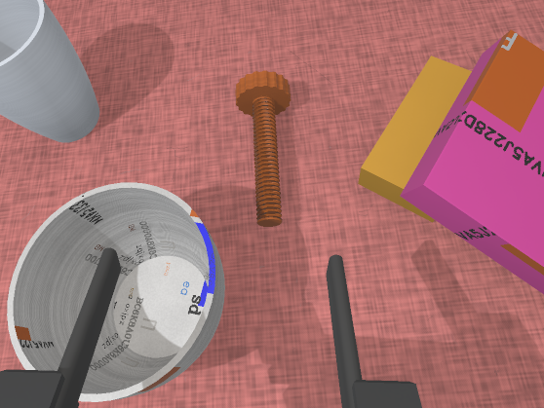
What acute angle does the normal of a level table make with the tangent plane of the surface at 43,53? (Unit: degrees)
~1°

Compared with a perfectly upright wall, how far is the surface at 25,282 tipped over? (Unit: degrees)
~1°

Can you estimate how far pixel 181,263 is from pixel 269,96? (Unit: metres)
~0.09 m

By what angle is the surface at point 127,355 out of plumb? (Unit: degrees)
~28°

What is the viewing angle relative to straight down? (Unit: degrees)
~22°

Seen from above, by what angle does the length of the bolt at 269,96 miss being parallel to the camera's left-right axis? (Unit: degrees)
~87°

